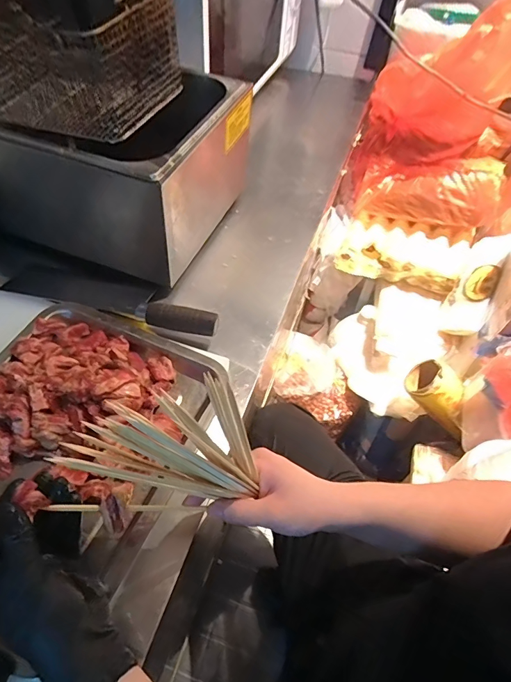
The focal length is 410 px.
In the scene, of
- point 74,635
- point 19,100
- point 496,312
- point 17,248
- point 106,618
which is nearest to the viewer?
point 74,635

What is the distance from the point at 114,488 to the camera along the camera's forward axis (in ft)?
1.00

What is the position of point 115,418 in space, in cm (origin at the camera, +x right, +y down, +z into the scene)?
(-14.8, 8.4, 40.1)

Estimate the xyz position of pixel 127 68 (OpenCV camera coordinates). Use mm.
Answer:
(-147, -287, 501)

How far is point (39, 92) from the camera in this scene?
1.676 ft

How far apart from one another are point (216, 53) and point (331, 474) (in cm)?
67.7

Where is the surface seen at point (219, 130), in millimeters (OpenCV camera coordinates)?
(-59, -286, 650)

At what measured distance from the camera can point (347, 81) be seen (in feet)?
3.50

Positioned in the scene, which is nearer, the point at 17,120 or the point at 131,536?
the point at 131,536

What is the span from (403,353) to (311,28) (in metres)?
0.70

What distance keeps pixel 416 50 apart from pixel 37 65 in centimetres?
73.5

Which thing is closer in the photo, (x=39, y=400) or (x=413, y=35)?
(x=39, y=400)

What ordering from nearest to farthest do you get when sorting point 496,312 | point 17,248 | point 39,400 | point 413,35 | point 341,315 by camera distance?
point 39,400 → point 17,248 → point 496,312 → point 413,35 → point 341,315

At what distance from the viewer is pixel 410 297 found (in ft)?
3.39

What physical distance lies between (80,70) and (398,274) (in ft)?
2.50

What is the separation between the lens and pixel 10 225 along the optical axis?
60.7cm

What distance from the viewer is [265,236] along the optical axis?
2.258 feet

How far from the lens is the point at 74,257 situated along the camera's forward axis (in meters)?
0.61

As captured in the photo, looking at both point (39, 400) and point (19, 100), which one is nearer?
point (39, 400)

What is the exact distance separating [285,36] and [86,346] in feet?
2.68

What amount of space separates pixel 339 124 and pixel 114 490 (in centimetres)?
91.2

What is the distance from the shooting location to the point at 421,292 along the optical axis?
1.03 m

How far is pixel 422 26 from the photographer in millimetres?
946
